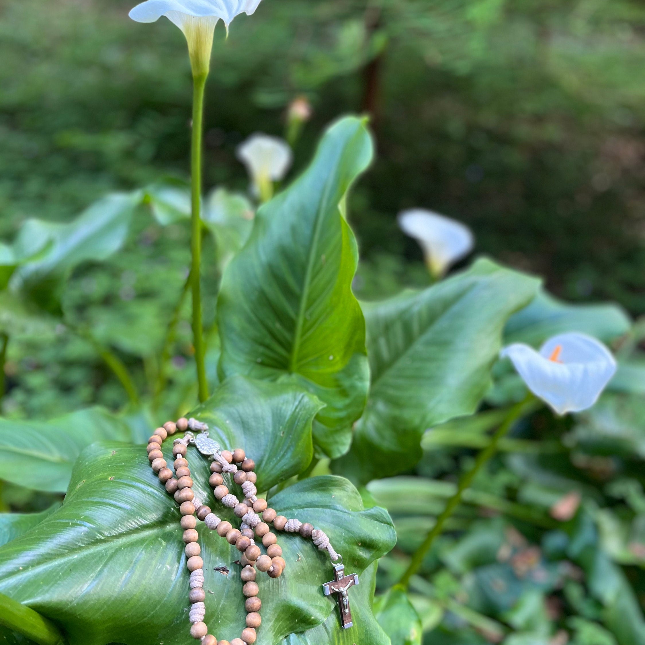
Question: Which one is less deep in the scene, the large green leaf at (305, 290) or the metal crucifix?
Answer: metal crucifix

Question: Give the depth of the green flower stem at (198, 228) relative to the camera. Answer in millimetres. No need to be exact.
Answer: 575

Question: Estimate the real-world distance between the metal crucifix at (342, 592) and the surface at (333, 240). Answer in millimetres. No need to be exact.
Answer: 281

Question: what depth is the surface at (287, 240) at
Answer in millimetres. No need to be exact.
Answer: 674

